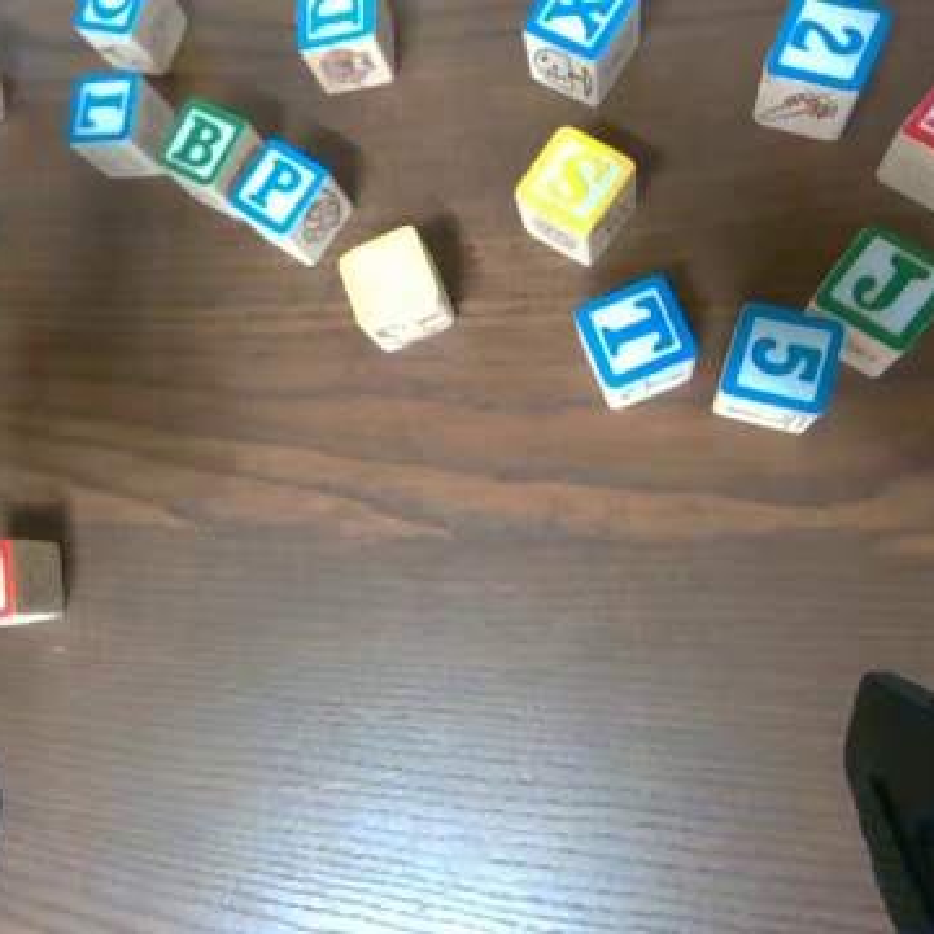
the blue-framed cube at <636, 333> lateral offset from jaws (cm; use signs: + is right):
7.6
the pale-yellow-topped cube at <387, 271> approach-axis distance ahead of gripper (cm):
22.2
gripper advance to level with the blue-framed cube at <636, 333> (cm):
18.8
